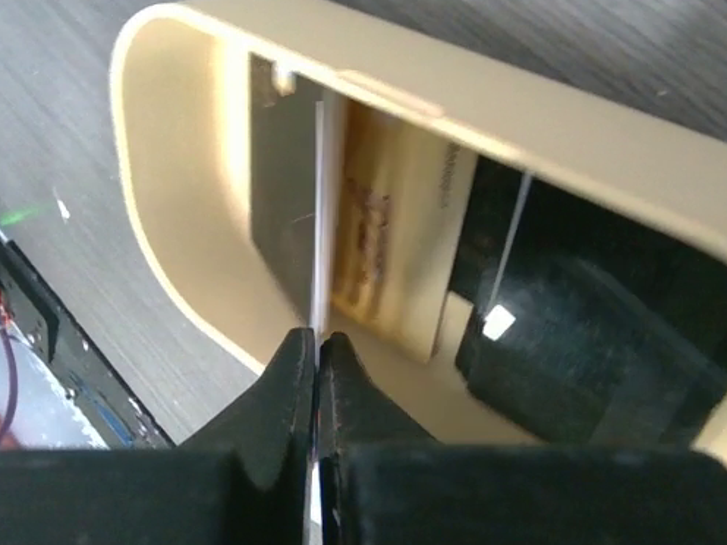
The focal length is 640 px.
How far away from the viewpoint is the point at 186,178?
21.0 centimetres

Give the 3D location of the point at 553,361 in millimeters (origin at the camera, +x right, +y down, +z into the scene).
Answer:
(48, 22, 164)

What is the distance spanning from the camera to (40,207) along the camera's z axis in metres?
0.380

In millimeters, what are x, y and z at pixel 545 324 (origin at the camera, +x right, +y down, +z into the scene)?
(45, 13, 160)

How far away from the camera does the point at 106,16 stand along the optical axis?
242mm

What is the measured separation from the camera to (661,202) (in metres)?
0.095

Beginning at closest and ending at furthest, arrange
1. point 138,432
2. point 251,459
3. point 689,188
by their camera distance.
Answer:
point 251,459 < point 689,188 < point 138,432

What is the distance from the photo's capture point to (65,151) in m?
0.321

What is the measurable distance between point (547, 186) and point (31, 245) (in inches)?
15.33

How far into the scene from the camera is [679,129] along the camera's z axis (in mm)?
119

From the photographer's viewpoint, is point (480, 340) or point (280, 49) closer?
point (280, 49)

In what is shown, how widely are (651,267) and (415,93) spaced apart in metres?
0.063

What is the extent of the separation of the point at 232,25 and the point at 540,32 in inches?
2.62

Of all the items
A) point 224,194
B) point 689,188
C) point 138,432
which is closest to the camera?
point 689,188

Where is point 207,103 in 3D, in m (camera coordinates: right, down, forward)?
(-0.050, -0.054, 0.199)

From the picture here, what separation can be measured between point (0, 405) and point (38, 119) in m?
0.551

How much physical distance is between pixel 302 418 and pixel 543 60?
0.315 ft

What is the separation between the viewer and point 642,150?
0.109 metres

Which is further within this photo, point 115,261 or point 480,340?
point 115,261

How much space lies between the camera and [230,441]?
0.267 feet

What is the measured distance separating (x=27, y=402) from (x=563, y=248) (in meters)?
0.637

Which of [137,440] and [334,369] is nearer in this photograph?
[334,369]

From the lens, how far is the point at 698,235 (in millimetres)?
91
